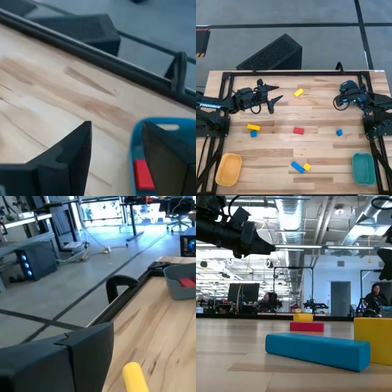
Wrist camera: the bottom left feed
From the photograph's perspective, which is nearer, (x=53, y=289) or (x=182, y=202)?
(x=53, y=289)

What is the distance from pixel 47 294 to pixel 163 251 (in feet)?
6.382

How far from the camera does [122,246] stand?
162.08 inches

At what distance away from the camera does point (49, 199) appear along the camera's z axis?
389.3 centimetres

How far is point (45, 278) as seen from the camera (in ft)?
11.197

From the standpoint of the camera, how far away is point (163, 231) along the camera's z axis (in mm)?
4406

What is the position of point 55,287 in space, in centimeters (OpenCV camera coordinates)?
(-54.9, -8.2, 298.7)

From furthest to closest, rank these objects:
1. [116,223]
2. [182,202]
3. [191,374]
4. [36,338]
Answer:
[116,223] → [182,202] → [36,338] → [191,374]

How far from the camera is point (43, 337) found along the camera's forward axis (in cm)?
199.5

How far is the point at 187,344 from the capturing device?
14.37 inches

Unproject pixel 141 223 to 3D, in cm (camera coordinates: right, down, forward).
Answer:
(99.5, -160.2, 468.1)

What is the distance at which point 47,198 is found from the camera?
3853mm

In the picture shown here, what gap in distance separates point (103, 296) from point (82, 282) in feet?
1.972

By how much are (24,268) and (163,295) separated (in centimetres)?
307.8

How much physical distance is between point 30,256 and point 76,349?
336.7 centimetres

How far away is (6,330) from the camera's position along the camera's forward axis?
2.271m

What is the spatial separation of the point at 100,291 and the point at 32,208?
2091 mm

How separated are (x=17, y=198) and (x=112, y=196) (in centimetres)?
188.1

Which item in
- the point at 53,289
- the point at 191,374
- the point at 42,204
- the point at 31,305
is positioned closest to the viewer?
the point at 191,374

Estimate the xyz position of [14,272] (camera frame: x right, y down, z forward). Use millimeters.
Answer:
(-1282, -330, 3604)

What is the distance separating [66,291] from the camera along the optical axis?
2805mm

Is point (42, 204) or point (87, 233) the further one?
point (87, 233)

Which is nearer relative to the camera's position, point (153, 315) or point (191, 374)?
point (191, 374)
